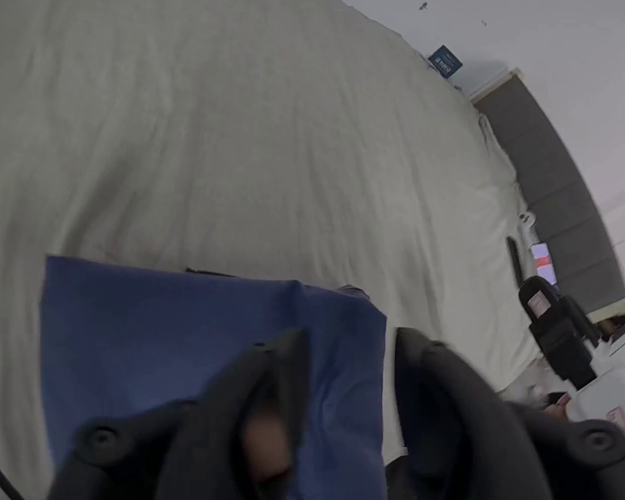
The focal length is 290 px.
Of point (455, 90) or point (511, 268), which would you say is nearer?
point (511, 268)

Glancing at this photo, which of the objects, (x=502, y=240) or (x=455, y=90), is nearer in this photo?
(x=502, y=240)

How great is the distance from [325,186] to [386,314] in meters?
0.17

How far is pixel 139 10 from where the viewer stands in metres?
0.23

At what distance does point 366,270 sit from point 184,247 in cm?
19.7

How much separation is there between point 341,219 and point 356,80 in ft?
1.06

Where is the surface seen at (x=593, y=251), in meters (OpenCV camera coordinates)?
(0.970, 0.050, 0.674)

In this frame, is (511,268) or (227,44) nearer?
(227,44)

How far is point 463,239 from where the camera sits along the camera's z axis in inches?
20.16

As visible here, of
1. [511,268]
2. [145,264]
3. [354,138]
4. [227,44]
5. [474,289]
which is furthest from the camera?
[511,268]

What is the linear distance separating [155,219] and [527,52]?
165.7 cm

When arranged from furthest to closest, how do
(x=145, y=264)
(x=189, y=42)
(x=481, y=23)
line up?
(x=481, y=23) > (x=189, y=42) > (x=145, y=264)

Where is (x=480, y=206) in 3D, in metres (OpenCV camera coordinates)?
(0.417, -0.099, 0.625)

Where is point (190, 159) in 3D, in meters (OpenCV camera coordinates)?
(-0.111, -0.076, 0.234)

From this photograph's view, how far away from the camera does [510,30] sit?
803 millimetres

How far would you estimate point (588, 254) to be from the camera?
687mm

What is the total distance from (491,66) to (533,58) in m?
0.27

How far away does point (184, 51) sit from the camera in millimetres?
257

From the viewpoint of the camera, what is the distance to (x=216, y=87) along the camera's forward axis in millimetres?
272

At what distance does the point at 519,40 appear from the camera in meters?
0.84

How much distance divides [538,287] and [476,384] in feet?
0.79

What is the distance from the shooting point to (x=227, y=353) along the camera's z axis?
15.6cm

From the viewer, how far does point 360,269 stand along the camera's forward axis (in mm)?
317
